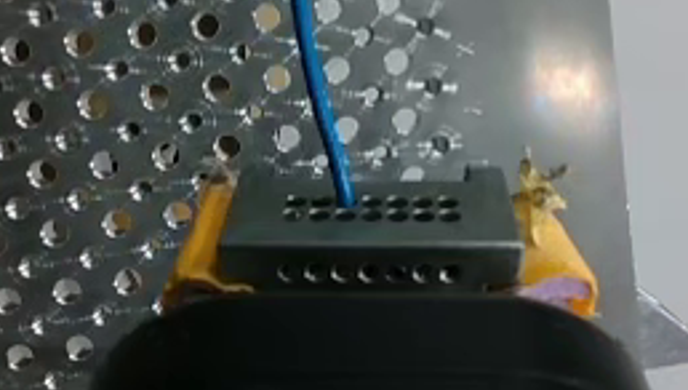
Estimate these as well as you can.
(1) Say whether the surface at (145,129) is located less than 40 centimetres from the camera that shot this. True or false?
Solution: True.
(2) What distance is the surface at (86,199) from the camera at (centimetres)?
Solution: 26.8 centimetres.
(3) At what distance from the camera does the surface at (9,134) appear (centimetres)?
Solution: 26.2 centimetres.
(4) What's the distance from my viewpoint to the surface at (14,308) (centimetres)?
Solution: 27.3 centimetres.
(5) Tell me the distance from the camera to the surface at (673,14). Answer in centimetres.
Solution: 27.5 centimetres.
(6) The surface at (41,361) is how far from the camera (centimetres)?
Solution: 27.7 centimetres.
